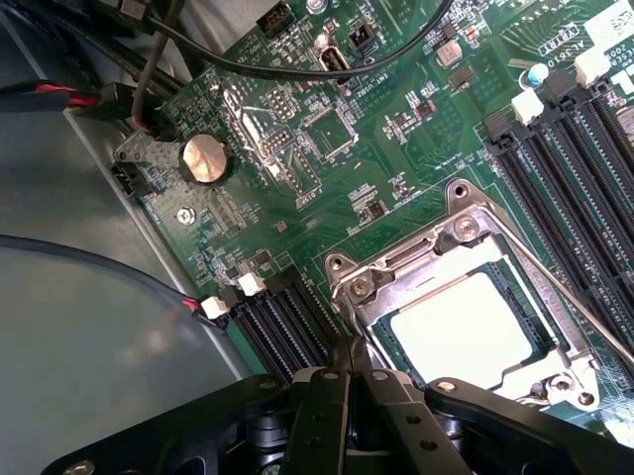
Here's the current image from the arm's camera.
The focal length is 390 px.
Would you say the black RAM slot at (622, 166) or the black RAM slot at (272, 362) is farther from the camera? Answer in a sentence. The black RAM slot at (272, 362) sits farther back.
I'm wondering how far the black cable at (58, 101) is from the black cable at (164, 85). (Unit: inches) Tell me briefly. Approximately 2.2 inches.
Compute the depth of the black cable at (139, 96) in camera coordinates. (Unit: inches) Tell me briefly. Depth: 5.4 inches.
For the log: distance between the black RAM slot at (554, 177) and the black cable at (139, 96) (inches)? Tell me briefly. approx 5.9 inches
